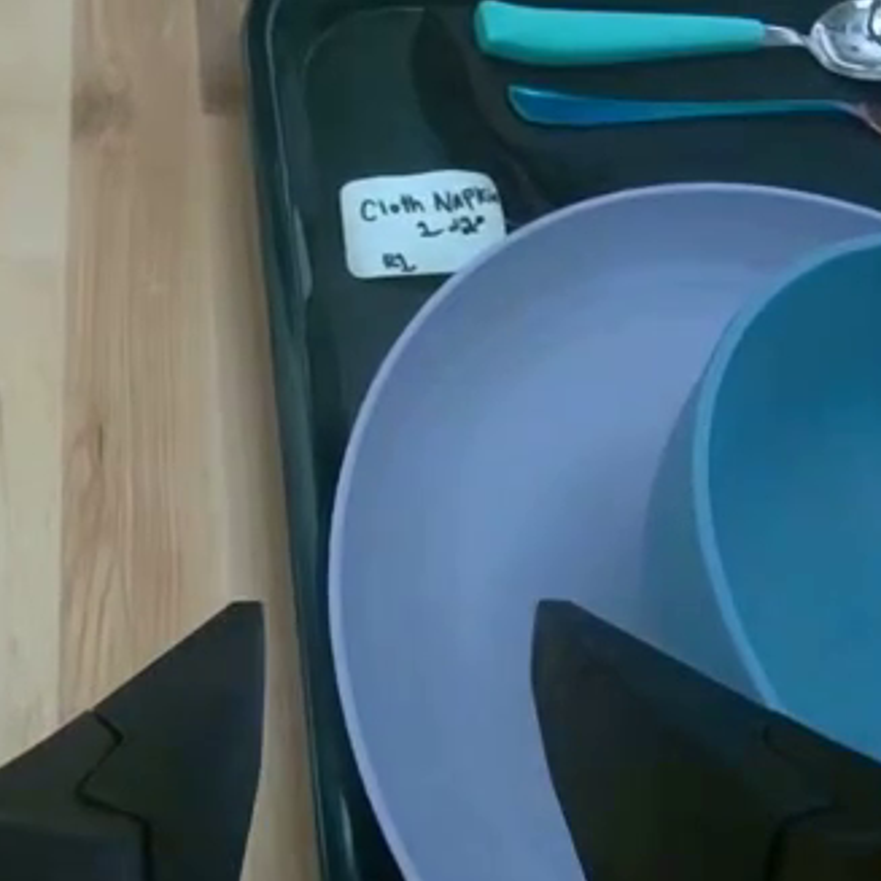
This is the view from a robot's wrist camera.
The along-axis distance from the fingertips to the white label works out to 186 millimetres.
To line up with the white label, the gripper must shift right.
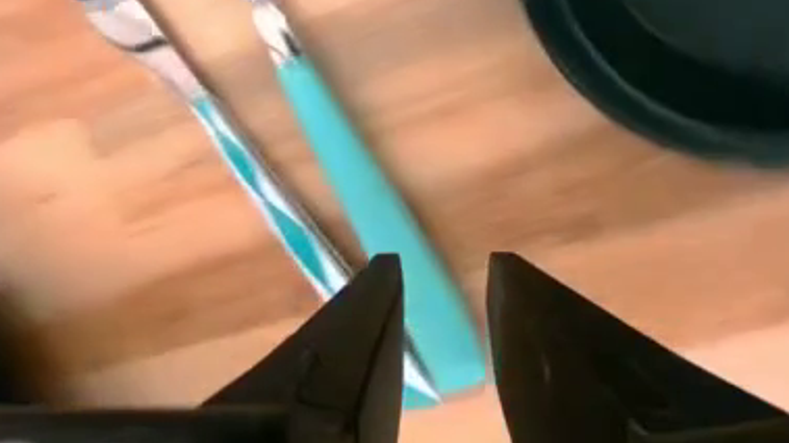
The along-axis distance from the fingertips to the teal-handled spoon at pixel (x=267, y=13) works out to 92 millimetres.
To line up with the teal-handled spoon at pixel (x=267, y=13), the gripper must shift left.
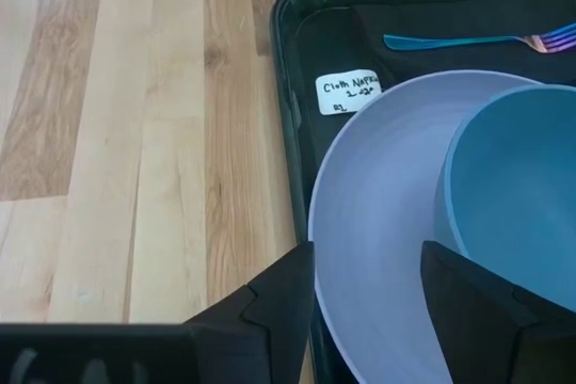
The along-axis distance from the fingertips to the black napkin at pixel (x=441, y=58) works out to 225 millimetres.
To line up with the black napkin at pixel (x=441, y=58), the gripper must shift right.
